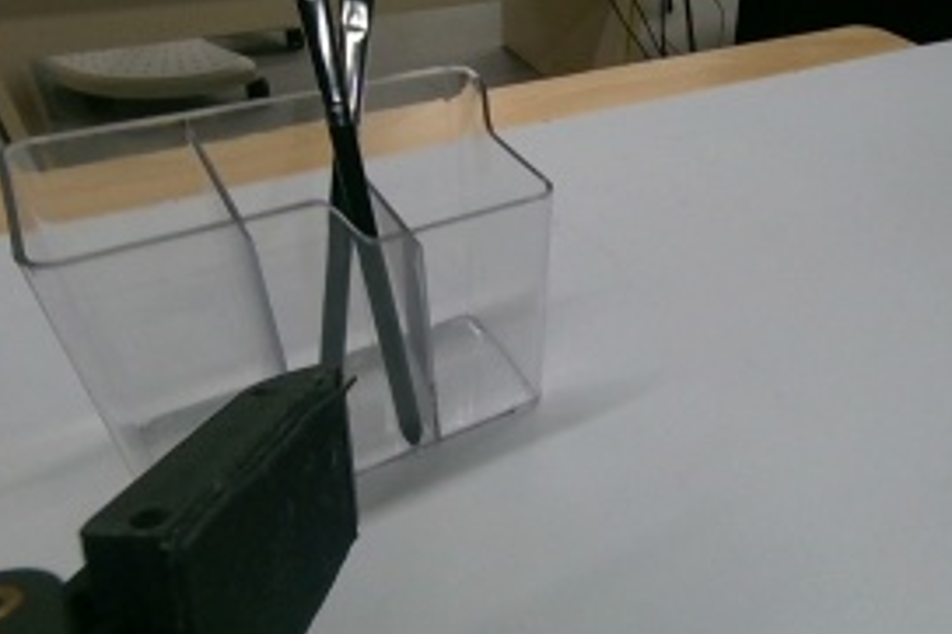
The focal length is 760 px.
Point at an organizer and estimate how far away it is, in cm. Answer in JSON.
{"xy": [204, 331], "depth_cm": 18.1}
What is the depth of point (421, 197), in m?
0.259
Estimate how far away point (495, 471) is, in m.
0.248
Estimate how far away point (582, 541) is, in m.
0.230
